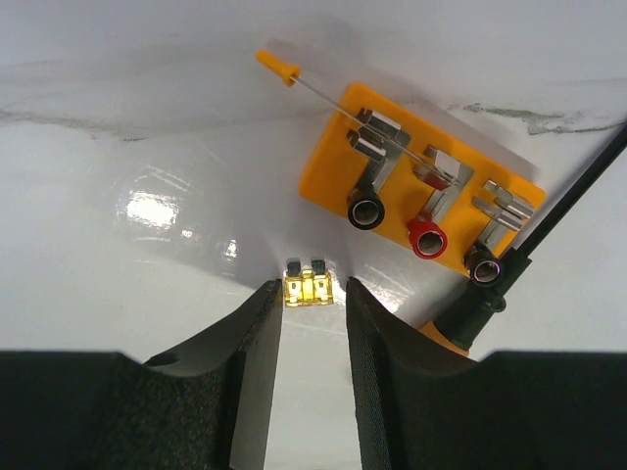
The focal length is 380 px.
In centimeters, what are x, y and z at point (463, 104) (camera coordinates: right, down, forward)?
(4.8, -4.3, 12.3)

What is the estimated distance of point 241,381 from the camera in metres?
0.061

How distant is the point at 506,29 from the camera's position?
114mm

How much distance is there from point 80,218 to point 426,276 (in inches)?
5.15

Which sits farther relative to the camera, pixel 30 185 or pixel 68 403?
pixel 30 185

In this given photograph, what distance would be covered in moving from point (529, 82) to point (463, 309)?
3.22 inches

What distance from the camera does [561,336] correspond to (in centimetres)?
16.9

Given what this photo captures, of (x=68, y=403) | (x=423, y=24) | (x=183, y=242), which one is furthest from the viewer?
(x=183, y=242)

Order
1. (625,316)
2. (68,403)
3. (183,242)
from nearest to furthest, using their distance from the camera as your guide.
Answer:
(68,403) < (183,242) < (625,316)

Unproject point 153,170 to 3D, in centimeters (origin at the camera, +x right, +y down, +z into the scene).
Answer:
(-5.4, -2.2, 12.9)

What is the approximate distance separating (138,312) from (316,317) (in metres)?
0.072

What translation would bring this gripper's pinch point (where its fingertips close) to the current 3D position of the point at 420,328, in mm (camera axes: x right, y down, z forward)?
(52, 21, 13)

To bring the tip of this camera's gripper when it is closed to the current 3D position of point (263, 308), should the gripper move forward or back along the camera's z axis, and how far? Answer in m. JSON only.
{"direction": "back", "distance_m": 0.040}

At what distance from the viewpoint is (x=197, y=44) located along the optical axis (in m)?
0.112

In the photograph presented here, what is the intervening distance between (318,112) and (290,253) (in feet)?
0.171

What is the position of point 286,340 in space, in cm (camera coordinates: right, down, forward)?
(-1.1, 4.4, 16.4)

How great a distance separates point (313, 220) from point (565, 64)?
95 millimetres

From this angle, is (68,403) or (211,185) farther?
(211,185)

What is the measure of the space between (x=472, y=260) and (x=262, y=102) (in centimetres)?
8.7

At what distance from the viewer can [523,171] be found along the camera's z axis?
5.26 inches

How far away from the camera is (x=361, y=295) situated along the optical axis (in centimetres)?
12.4

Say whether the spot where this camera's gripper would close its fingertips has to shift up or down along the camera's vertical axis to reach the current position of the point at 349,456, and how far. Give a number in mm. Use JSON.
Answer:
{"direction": "down", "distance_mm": 98}

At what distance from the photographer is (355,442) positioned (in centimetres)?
19.6

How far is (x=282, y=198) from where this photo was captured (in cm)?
13.5

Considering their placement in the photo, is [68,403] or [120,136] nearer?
[68,403]

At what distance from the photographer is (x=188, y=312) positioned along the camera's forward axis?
156 mm

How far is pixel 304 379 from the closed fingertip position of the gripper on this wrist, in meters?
0.053
